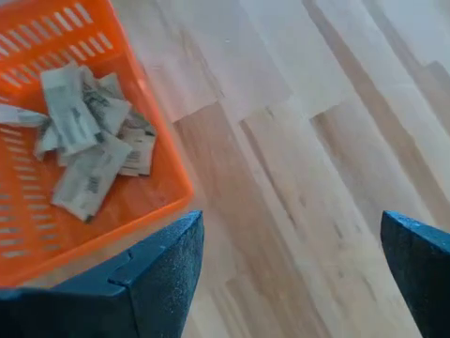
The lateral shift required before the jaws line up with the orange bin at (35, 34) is 6.3 inches left.
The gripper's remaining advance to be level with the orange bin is 4.6 inches.
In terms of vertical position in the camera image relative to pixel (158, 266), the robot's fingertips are further up.
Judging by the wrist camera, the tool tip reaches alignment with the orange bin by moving up.
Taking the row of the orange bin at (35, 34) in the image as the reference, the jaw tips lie below it.
